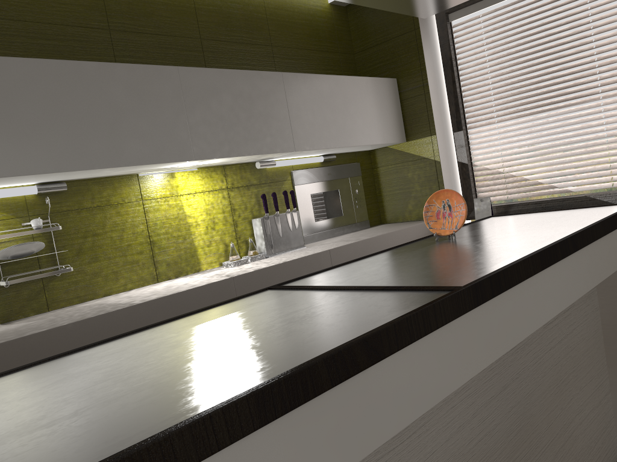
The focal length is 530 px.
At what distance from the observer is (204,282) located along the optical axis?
2365 mm

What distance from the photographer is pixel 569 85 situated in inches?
121

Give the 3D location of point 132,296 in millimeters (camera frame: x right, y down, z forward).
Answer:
(-758, 284, 2298)

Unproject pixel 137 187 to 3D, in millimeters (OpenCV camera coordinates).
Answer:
(-831, -210, 2598)

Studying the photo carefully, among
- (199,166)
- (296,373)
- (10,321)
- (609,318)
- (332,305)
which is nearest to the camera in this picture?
(296,373)

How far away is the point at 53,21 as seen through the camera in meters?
2.38

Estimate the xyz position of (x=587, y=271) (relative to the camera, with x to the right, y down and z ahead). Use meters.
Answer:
(0.88, 0.13, 1.70)

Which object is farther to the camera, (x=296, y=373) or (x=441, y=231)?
(x=441, y=231)

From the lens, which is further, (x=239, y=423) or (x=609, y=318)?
(x=609, y=318)

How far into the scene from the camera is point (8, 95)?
192cm

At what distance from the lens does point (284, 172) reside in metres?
3.28

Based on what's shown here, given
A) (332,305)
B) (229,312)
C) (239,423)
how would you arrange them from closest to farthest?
(239,423), (332,305), (229,312)

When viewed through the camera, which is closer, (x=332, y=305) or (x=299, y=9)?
(x=332, y=305)

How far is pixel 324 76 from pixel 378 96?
497 millimetres

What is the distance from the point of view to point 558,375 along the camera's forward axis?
6.52 ft

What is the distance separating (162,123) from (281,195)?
3.47 feet

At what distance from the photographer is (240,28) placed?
312cm

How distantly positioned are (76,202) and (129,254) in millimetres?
342

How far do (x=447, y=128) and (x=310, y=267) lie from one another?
155 centimetres

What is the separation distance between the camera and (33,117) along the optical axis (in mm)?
1971

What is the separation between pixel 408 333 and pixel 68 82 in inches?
68.0

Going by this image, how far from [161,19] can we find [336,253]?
4.99 ft

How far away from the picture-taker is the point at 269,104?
2.79m
